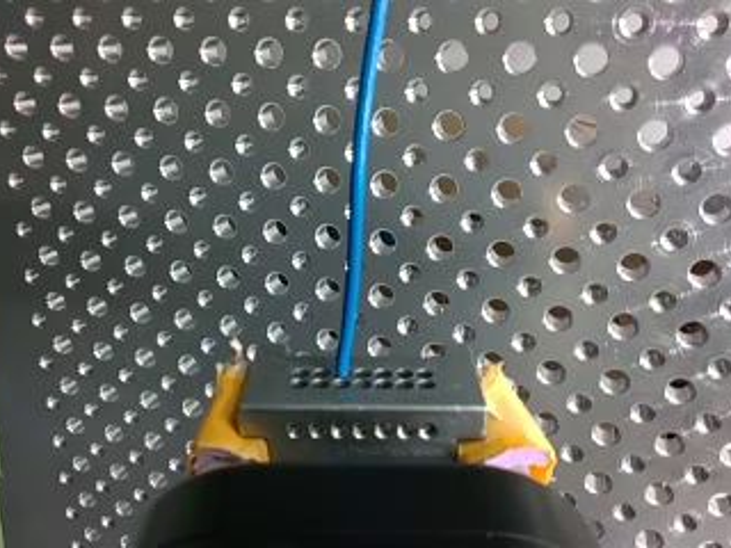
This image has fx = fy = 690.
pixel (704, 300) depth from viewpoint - 21.5cm.
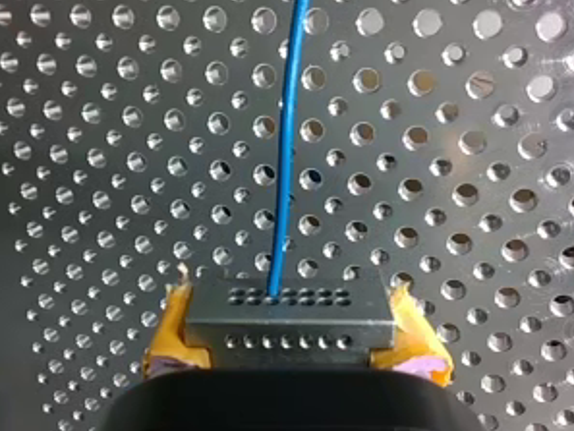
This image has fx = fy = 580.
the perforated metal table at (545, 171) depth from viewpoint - 21.1cm.
